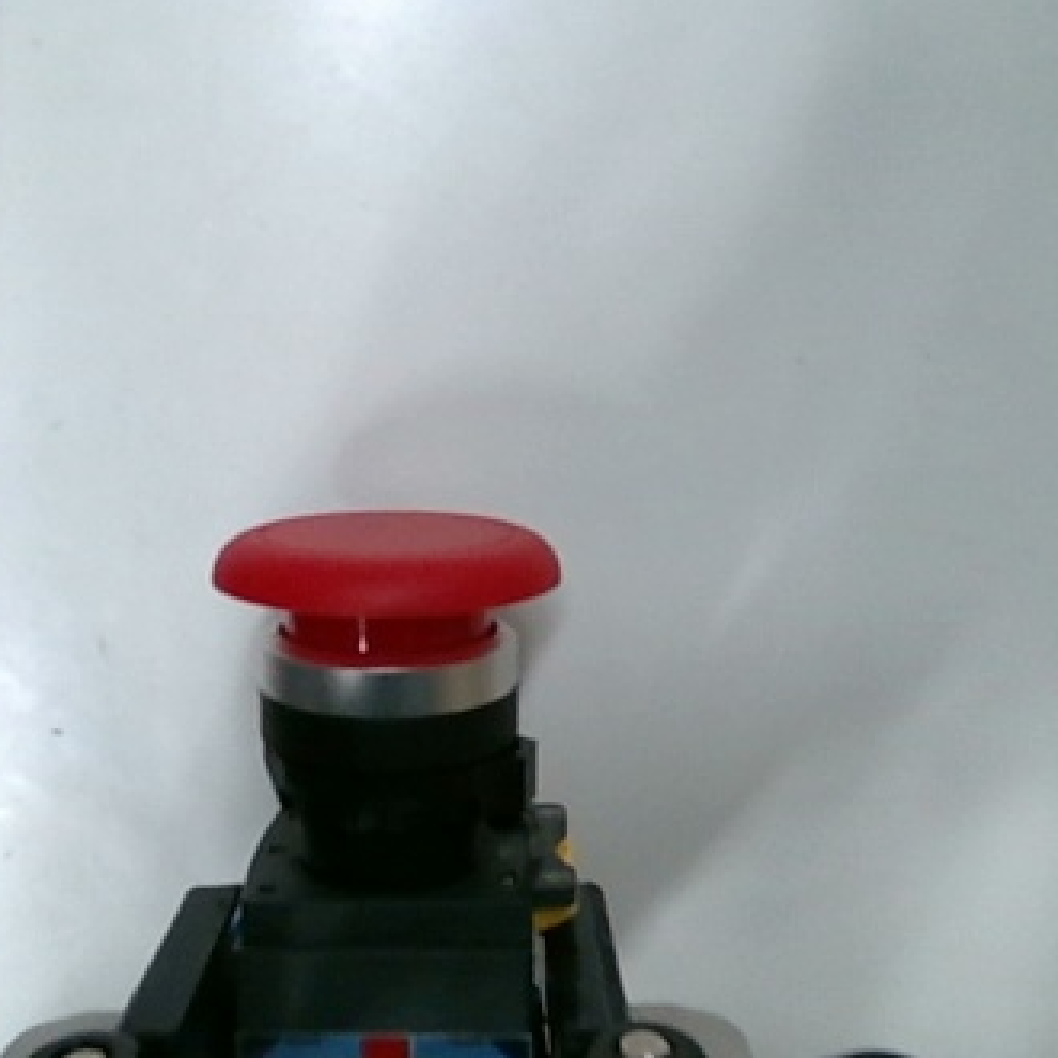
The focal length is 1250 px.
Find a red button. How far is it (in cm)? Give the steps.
Position in the image: (379, 588)
Edge pixels: (219, 588), (549, 588)
Apparent size = 549 − 219 = 330 px
Actual size ≈ 3.7 cm
Depth = focal length × actual size / apparent size = 1250 × 3.7 / 330 = 14.0 cm
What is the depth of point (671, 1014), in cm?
16.1
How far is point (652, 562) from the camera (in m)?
0.175
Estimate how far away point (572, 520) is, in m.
0.174
